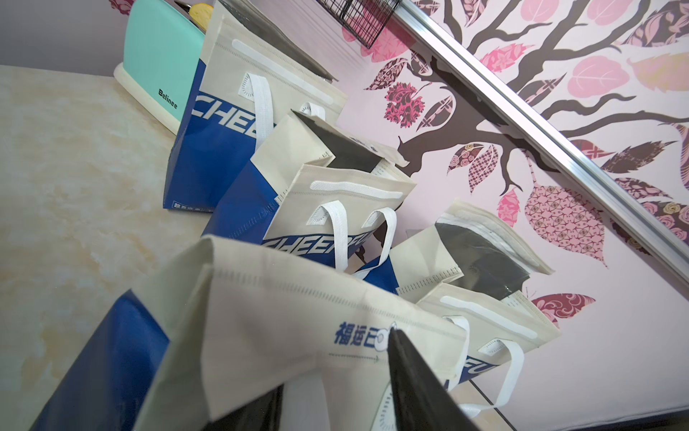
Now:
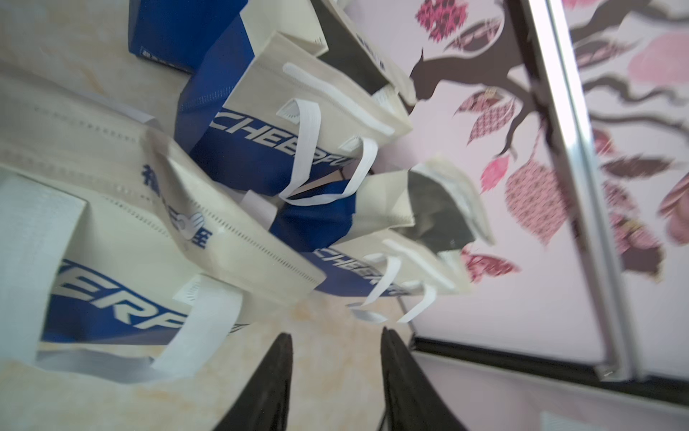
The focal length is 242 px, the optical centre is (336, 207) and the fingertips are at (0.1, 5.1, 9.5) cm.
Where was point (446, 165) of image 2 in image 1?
[468, 207]
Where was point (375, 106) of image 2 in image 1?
[383, 181]
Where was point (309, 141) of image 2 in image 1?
[342, 232]
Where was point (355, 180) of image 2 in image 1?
[386, 249]
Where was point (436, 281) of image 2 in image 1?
[515, 335]
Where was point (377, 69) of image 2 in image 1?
[372, 153]
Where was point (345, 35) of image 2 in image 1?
[343, 140]
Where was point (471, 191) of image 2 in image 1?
[502, 226]
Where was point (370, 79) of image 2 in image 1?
[365, 163]
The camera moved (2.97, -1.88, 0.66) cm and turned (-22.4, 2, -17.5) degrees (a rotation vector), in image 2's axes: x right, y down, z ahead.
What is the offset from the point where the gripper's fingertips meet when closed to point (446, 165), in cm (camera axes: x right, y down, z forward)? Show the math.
Match in image 1: (468, 207)
Lens distortion: small
Corrected for the turn = (468, 207) rotated by (22.4, -2, 17.5) degrees = (471, 151)
Disparity in x = 471 − 446 = 25 px
Pixels from centre = 471 − 336 = 135 px
Depth = (focal length × move right − pixels from centre × move ahead) ÷ disparity = (242 × 2.97 − 135 × 0.66) ÷ 25 = (718.74 − 89.1) ÷ 25 = 629.64 ÷ 25 = 25.2 cm
Right of the camera ≈ 11.5 cm
Down from the camera ≈ -4.0 cm
From the fingertips = (right, down, depth) − fingertips = (11.5, -4.0, 25.2) − (0.1, 5.1, 9.5) = (11.4, -9.1, 15.7) cm
Between the fingers? no
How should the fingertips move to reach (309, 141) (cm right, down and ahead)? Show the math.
Match in image 1: (342, 232)
Lens distortion: small
Corrected for the turn = (342, 232) rotated by (22.4, -2, 17.5) degrees = (340, 136)
Disparity in x = 340 − 309 = 31 px
Pixels from centre = 340 − 336 = 4 px
Depth = (focal length × move right − pixels from centre × move ahead) ÷ disparity = (242 × 2.97 − 4 × 0.66) ÷ 31 = (718.74 − 2.64) ÷ 31 = 716.1 ÷ 31 = 23.1 cm
Right of the camera ≈ -2.5 cm
Down from the camera ≈ -5.9 cm
From the fingertips = (right, down, depth) − fingertips = (-2.5, -5.9, 23.1) − (0.1, 5.1, 9.5) = (-2.6, -11.0, 13.6) cm
Between the fingers? no
